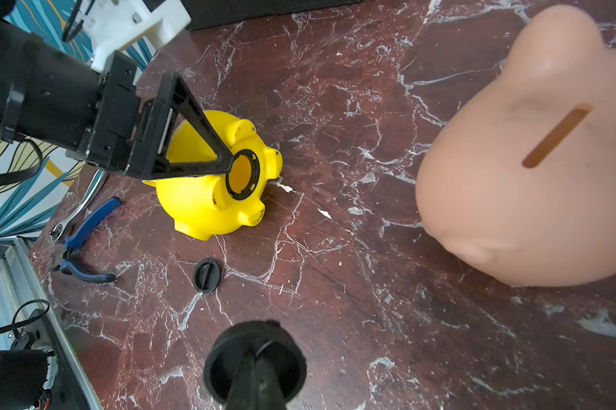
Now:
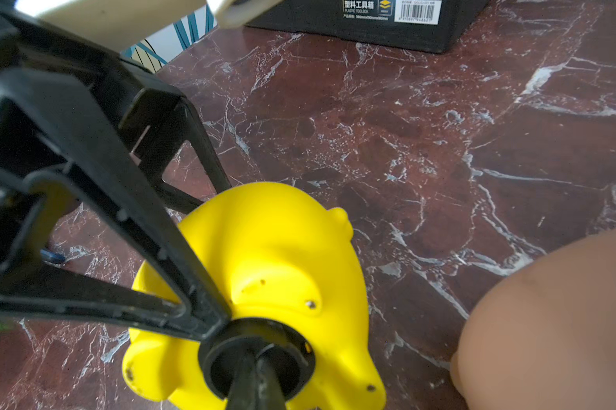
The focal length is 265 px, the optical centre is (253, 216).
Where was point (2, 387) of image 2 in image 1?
[108, 383]
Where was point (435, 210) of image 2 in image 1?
[387, 125]
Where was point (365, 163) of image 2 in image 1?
[327, 110]
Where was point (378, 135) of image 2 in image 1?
[331, 85]
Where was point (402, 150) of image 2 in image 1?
[352, 90]
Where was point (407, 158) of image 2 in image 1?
[357, 95]
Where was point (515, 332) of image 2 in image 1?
[434, 170]
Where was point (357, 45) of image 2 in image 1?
[293, 16]
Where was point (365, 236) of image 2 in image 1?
[343, 163]
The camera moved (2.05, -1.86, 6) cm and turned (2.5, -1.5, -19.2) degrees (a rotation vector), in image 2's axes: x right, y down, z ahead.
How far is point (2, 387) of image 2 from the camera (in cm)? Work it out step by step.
In image 1: (108, 383)
Lens distortion: small, but non-square pixels can throw off triangulation
Depth by eye ≈ 24.6 cm
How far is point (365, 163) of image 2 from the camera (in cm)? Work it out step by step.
In image 1: (327, 110)
Lens distortion: small, but non-square pixels can throw off triangulation
Depth by eye ≈ 23.5 cm
